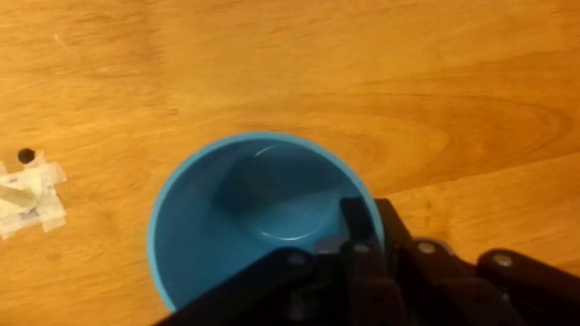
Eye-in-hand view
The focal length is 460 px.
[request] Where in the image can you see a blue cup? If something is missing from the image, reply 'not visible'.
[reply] [259, 192]
